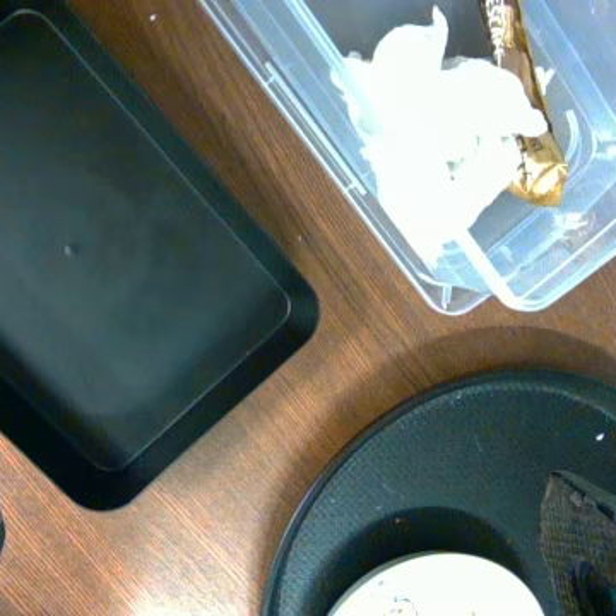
Compared with the right side of the image, does the left side show less or more of the foil wrapper located at (538, 185)?
Answer: less
If you cut the picture in two and binned the half without the foil wrapper located at (538, 185), which half, right or left, did you bin?
Answer: left
